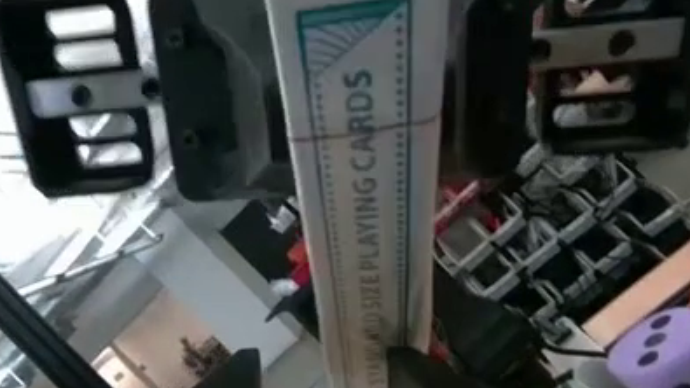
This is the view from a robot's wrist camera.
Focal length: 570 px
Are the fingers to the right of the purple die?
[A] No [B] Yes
[A]
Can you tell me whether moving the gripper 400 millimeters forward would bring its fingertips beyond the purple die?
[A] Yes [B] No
[A]
